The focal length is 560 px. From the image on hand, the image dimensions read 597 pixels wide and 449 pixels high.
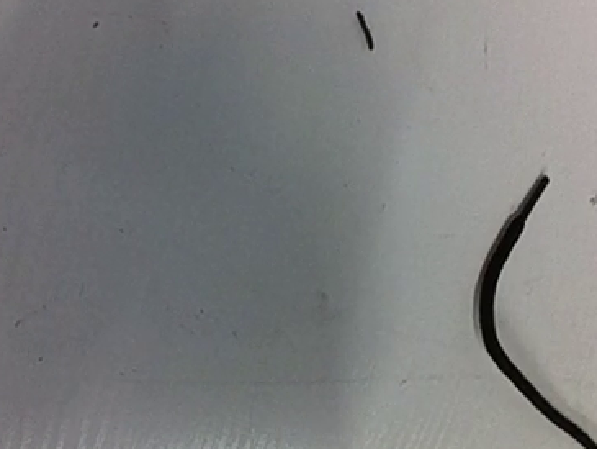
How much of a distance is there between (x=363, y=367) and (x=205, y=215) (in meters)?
0.06

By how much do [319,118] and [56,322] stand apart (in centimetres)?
9.2

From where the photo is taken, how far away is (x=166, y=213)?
5.72 inches

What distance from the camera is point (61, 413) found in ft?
0.45

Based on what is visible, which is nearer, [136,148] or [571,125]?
[136,148]

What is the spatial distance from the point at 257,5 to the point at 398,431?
0.431 feet

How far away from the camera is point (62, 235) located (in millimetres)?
139

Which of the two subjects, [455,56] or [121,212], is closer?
[121,212]

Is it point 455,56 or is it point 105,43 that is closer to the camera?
point 105,43

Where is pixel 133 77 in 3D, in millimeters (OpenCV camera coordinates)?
(-45, -40, 144)

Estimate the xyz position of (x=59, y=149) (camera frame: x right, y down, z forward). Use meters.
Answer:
(-0.064, -0.020, 0.139)

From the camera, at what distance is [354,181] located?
0.16m

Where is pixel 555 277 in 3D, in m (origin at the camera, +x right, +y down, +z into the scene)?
(0.084, 0.018, 0.169)

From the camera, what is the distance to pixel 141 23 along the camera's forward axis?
0.14 metres

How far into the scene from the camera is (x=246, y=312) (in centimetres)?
14.9

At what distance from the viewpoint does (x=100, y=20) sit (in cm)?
14.2

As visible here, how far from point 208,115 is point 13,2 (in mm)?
68

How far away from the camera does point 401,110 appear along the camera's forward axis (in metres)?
0.16

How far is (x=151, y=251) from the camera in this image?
144 millimetres

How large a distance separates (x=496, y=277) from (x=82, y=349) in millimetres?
123

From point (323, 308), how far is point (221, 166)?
1.89 inches
